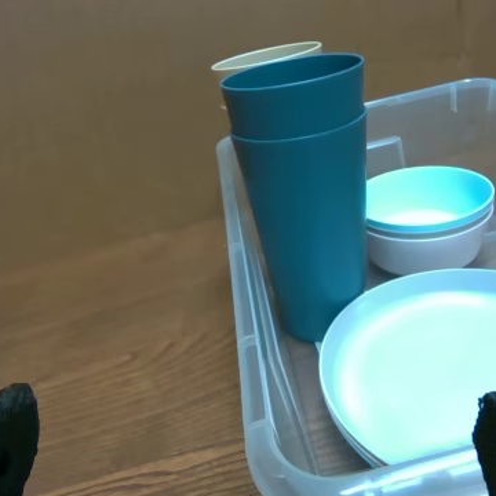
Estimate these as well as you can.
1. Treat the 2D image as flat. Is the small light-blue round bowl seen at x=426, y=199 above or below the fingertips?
above
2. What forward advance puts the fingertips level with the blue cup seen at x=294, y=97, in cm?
18.4 centimeters
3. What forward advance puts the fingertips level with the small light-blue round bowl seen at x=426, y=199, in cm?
34.4 centimeters
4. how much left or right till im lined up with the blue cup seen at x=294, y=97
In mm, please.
19 millimeters to the right
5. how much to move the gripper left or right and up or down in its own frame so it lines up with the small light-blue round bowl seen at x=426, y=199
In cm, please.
16.2 centimeters to the right, 7.6 centimeters down
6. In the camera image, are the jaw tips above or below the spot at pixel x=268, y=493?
above
